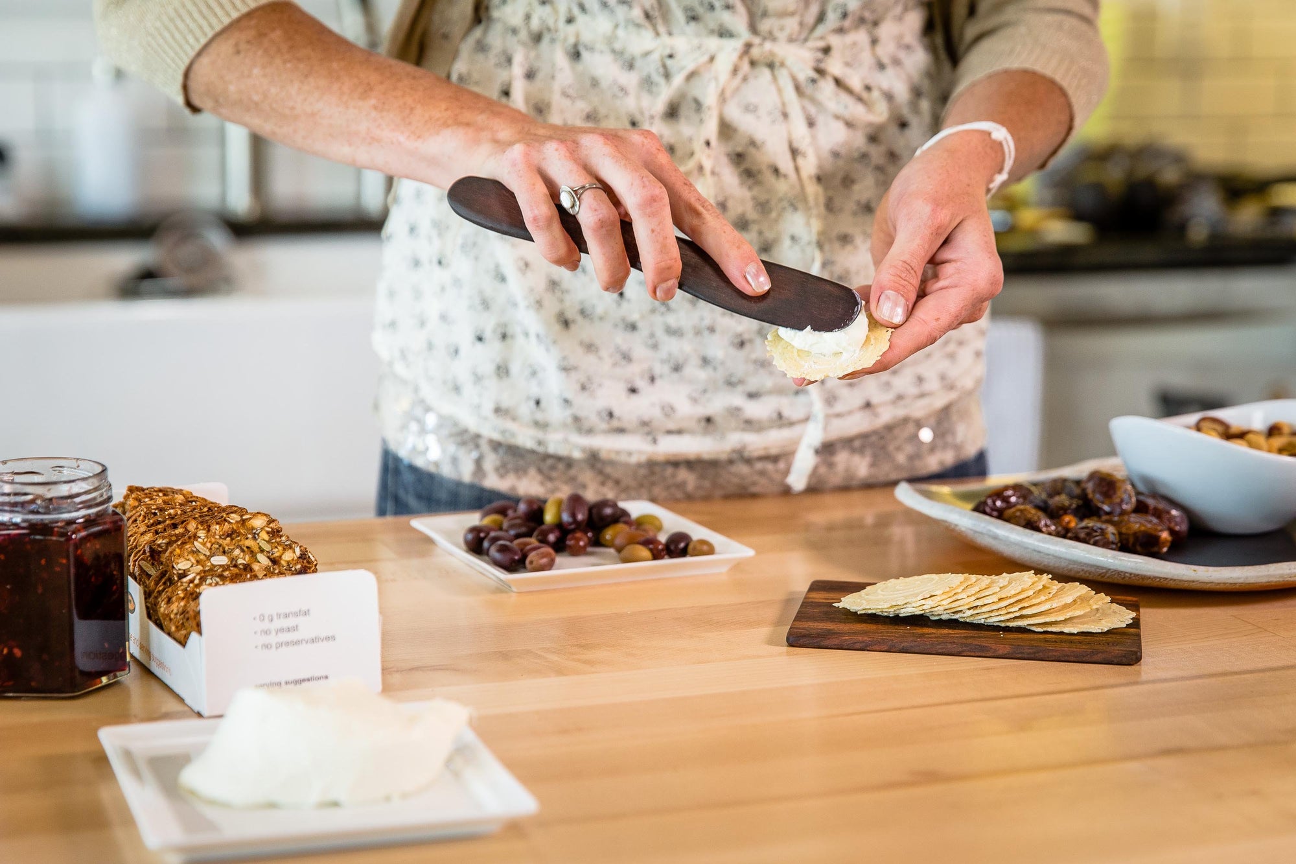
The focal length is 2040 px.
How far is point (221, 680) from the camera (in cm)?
83.8
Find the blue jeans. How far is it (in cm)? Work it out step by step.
Location: (465, 494)
Endpoints: (382, 489), (983, 468)
Apparent size = √((983 − 382)² + (489 − 468)²) = 601 px
Real size ≈ 37.5 cm
Distance = focal length × real size / apparent size = 2040 × 37.5 / 601 = 127.3 cm
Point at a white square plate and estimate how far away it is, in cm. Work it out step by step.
Location: (289, 828)
Endpoints: (122, 789), (530, 812)
Apparent size = √((530 − 122)² + (812 − 789)²) = 409 px
Real size ≈ 14.7 cm
Distance = focal length × real size / apparent size = 2040 × 14.7 / 409 = 73.3 cm
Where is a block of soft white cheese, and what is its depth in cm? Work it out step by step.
Location: (323, 748)
Endpoints: (180, 772), (460, 730)
Apparent size = √((460 − 180)² + (772 − 730)²) = 283 px
Real size ≈ 10.3 cm
Distance = focal length × real size / apparent size = 2040 × 10.3 / 283 = 74.2 cm
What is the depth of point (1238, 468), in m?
1.065
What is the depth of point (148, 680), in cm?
88.6
